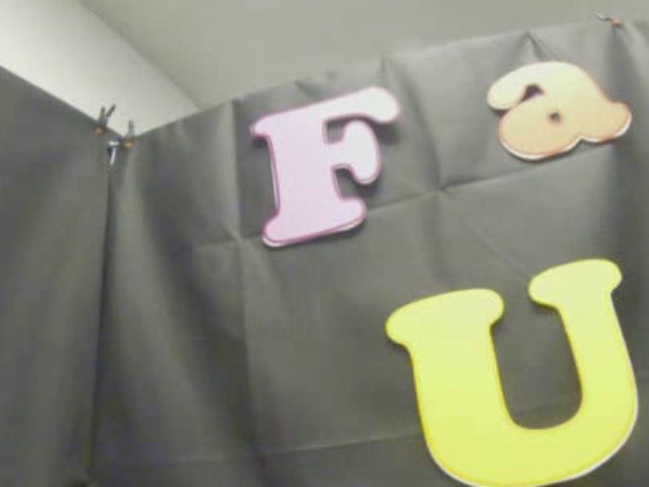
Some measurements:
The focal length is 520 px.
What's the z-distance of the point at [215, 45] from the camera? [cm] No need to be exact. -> 238 cm.
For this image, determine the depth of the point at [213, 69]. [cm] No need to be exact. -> 255 cm.
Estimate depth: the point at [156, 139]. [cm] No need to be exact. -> 114 cm.
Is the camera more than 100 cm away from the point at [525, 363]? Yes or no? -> No.
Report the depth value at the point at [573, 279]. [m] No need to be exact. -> 0.69 m.
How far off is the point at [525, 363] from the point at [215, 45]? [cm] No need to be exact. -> 234 cm.
